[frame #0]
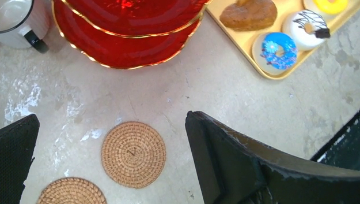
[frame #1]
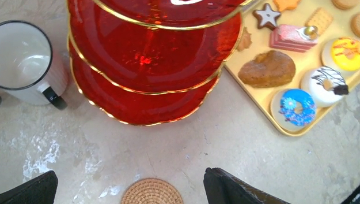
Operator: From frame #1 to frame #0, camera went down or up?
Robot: down
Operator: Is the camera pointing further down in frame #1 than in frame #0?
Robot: no
